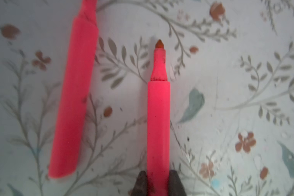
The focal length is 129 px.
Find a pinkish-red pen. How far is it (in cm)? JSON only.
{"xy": [158, 118], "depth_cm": 8.5}
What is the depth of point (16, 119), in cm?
9.1
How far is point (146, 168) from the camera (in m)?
0.098
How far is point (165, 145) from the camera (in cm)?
8.7
